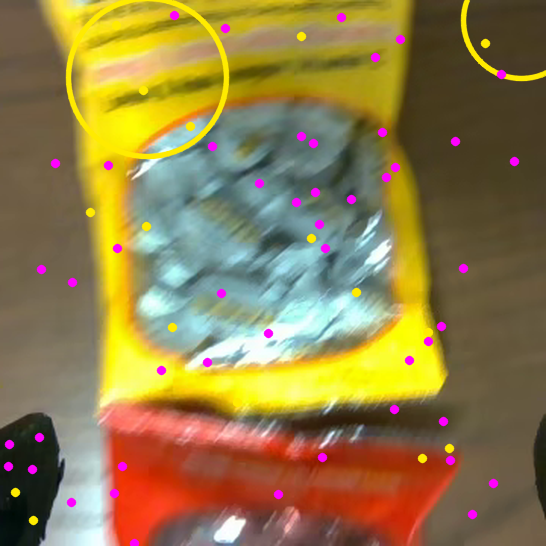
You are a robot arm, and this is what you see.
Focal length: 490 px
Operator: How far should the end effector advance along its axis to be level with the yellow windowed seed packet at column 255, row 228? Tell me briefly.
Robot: 0.060 meters forward.
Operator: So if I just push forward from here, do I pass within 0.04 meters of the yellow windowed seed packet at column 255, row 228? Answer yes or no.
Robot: yes
